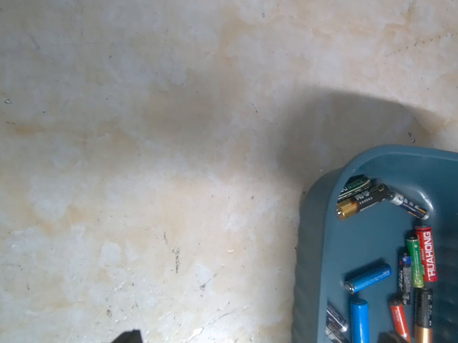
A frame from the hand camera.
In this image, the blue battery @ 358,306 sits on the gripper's right.
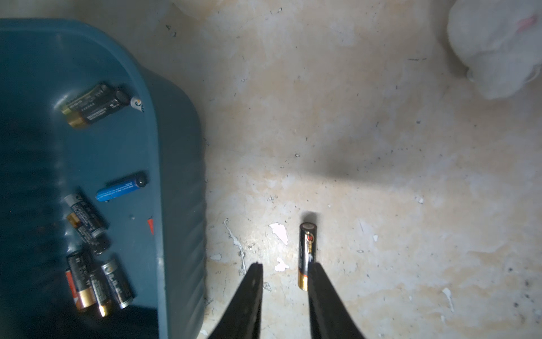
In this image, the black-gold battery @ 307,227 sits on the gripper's right.
